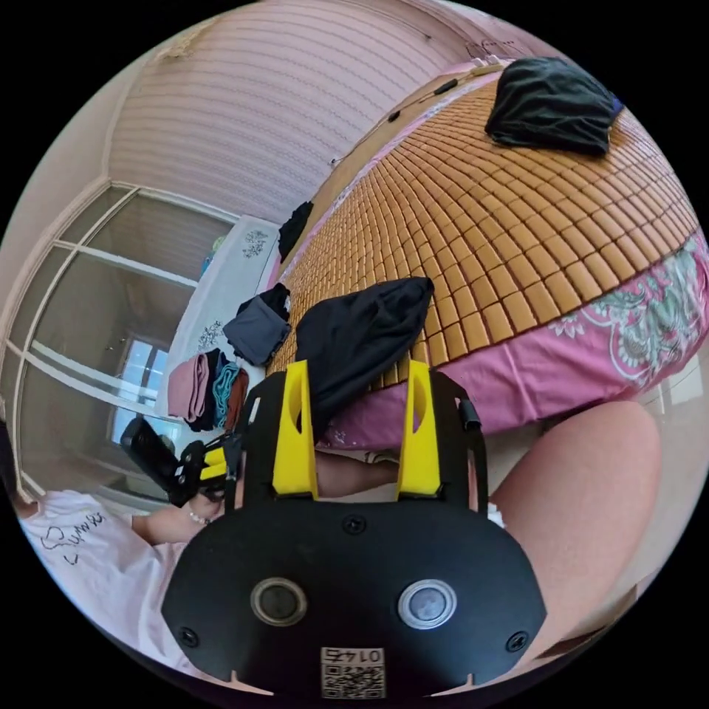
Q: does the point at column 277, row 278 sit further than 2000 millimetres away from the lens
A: No.
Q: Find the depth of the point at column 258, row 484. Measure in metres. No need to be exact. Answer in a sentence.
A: Looking through the camera, the point at column 258, row 484 is about 0.06 metres away.
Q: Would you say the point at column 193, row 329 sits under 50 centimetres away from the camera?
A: No.
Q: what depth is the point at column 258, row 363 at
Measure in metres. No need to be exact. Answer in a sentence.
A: The point at column 258, row 363 is at a depth of 0.68 metres.
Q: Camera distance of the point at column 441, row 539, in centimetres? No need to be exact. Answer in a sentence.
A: The point at column 441, row 539 is at a depth of 4 centimetres.
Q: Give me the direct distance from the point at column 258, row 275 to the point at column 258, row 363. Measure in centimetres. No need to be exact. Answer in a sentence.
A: The segment joining the point at column 258, row 275 and the point at column 258, row 363 has a length of 92 centimetres.
